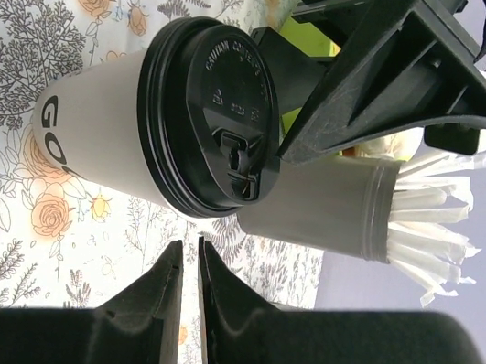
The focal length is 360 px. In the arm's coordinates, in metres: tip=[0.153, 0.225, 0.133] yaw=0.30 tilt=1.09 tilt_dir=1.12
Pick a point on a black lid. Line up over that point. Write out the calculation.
Black lid: pixel (208, 111)
Spot straight below the gripper: (37, 213)
Gap right in the picture ~ 0.004 m
Gap up in the picture ~ 0.055 m
Picture right, in the arm's axes = (cos(yaw), sin(yaw)) = (cos(0.30), sin(0.30)) = (0.955, 0.296)
Picture up, in the arm's axes = (-sin(yaw), cos(yaw)) = (-0.296, 0.955)
Move = gap right * picture right + gap up * picture up = 0.004 * (0.955, 0.296) + 0.055 * (-0.296, 0.955) = (-0.012, 0.054) m
Target = tip + move = (0.153, 0.225) + (-0.012, 0.054) = (0.141, 0.279) m
Length of the move = sqrt((-0.012)**2 + 0.054**2) = 0.055 m
Already lined up (within 0.02 m)? 0.055 >= 0.02, so no
